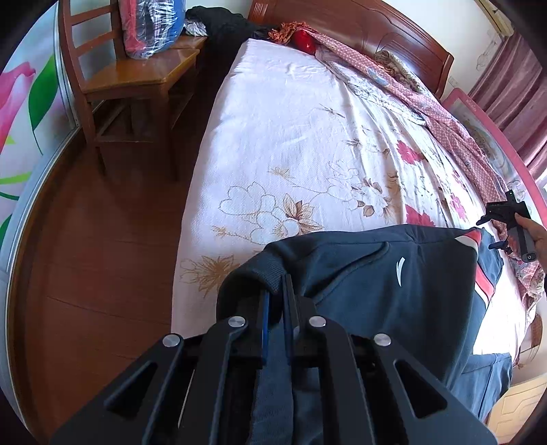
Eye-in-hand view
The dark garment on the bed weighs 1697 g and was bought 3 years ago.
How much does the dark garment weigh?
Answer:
1697 g
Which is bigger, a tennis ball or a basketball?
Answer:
A basketball
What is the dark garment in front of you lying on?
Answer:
The bed with the floral sheet
In three-dimensional space, how far apart are the point at (295, 71) and the bed @ (291, 144)? Answer in a sentence.
Answer:
The point at (295, 71) and the bed @ (291, 144) sit about 43.7 centimetres from each other.
Work out which of the bed @ (291, 144) and the point @ (392, 291) is closer to the camera. Answer in a sentence.
Answer:
Of the bed @ (291, 144) and the point @ (392, 291), the one in front from the camera's view is the point @ (392, 291).
Distance of the point at (301, 125) from camera < 70 centimetres? Return a boolean.
Answer:
True
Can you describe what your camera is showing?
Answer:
A dark garment lies on a bed with a floral sheet, with a wooden chair to the left and a hand holding a black device at the right edge.
What's the camera depth reading for the point at (199, 237)? Answer in a sentence.
Answer:
Measured from the camera, the point at (199, 237) is 18.3 centimetres away.
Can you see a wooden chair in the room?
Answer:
Yes, there is a wooden chair in the room.
